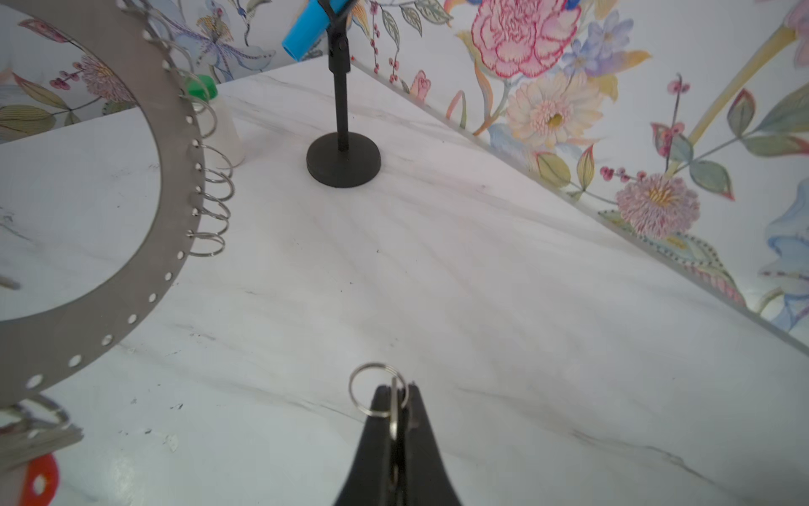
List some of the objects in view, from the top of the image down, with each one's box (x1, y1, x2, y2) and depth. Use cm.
1. black stand: [306, 0, 381, 188], 42.8 cm
2. blue cylinder: [282, 0, 348, 61], 28.9 cm
3. gray perforated metal ring: [0, 0, 205, 407], 11.8 cm

